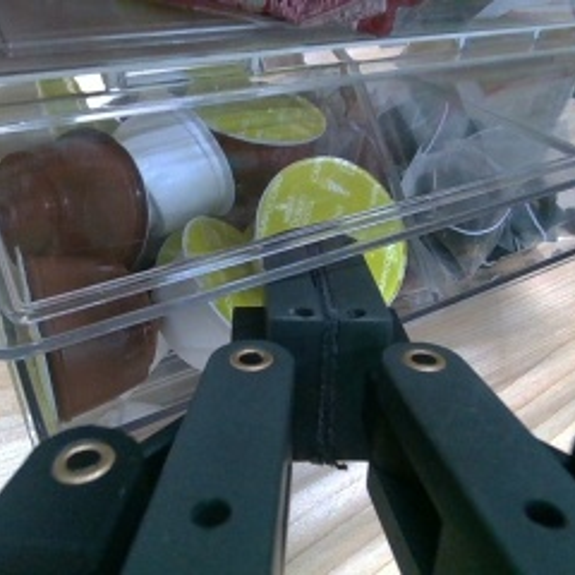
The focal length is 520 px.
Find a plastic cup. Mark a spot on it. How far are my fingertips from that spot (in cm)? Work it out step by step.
Where the fingertips would meet: at (296, 265), depth ≈ 10.8 cm
Plastic cup: at (168, 142), depth ≈ 17.5 cm
Ahead = object depth - fingertip depth = 17.5 - 10.8 = 6.7 cm
Right of the fingertips ≈ -4.0 cm
Down from the fingertips ≈ -4.4 cm
Total distance = √(ahead² + right² + down²) = √(6.7² + (-4.0)² + (-4.4)²) = 9.0 cm
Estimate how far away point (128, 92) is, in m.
0.172
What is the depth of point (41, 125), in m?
0.159
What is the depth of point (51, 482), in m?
0.057
